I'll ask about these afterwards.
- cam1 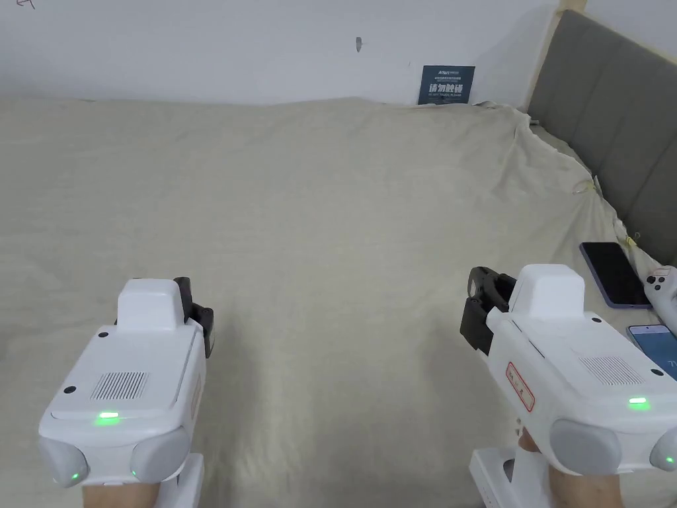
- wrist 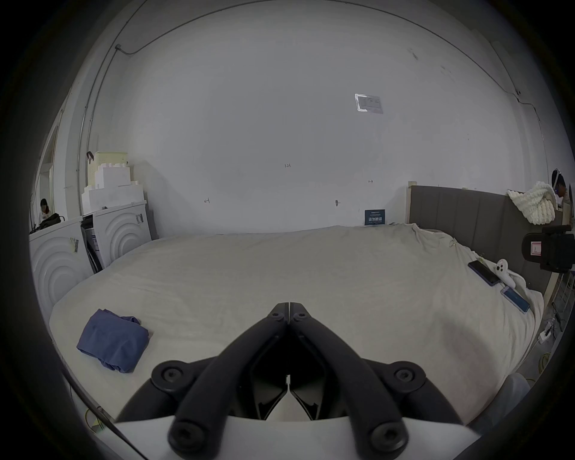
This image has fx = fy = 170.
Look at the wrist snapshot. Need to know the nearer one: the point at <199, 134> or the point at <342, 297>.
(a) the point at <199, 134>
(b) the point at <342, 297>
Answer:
(b)
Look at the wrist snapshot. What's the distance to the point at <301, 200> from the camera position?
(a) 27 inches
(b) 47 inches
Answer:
(b)
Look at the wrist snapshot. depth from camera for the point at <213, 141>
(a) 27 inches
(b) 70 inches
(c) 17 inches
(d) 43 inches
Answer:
(d)
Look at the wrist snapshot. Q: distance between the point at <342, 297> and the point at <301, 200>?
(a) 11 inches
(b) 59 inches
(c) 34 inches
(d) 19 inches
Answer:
(c)
